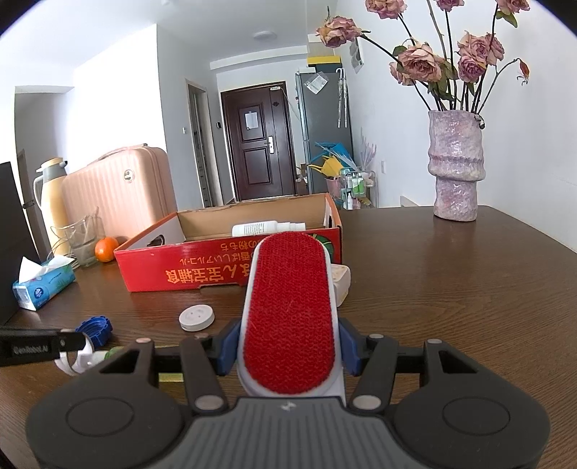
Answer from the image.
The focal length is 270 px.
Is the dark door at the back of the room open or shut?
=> The dark door at the back is shut.
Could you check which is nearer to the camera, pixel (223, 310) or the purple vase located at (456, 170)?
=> pixel (223, 310)
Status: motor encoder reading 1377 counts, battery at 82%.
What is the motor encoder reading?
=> The motor encoder reads 1377 counts.
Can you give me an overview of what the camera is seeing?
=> A dark wooden table is cluttered with household things, including a box, a pink case, a tissue pack and a tall vase of dusky pink flowers. Black gripper parts are in the foreground. Behind the table are white walls, a dark door and a grey cabinet.
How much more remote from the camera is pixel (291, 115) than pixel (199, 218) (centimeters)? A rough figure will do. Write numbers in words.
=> three hundred seventy centimetres
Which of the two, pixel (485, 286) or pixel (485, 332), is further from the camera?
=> pixel (485, 286)
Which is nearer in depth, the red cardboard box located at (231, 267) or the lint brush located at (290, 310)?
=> the lint brush
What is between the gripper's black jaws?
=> A white oval object with a red textured pad
